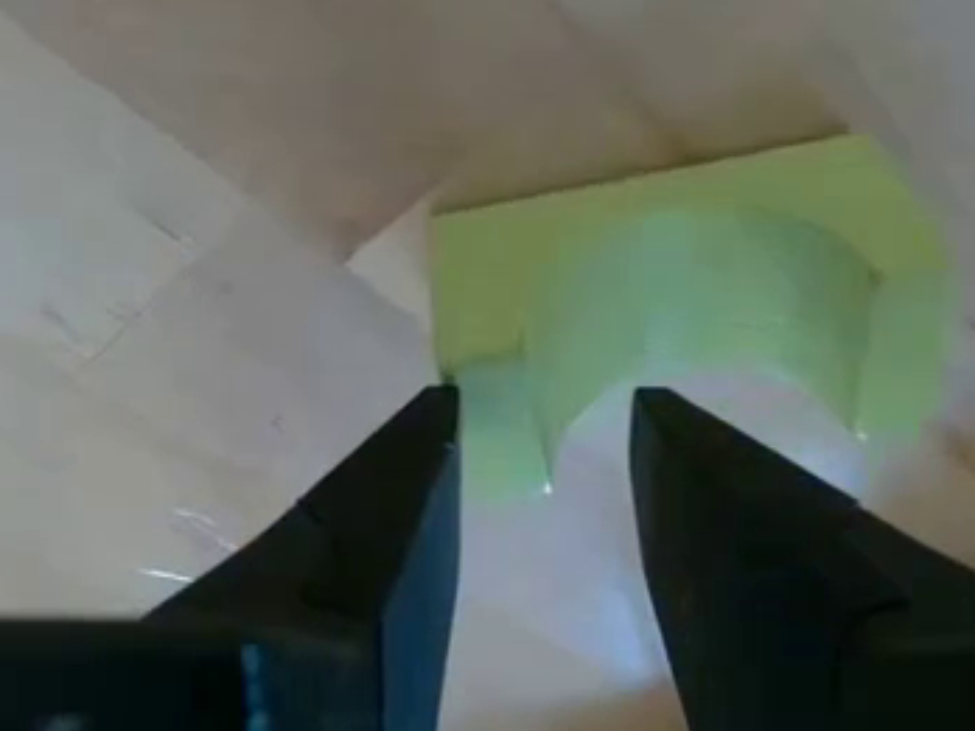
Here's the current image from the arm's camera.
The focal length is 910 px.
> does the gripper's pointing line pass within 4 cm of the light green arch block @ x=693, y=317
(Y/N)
Y
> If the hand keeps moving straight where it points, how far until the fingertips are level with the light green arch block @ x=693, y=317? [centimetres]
2 cm
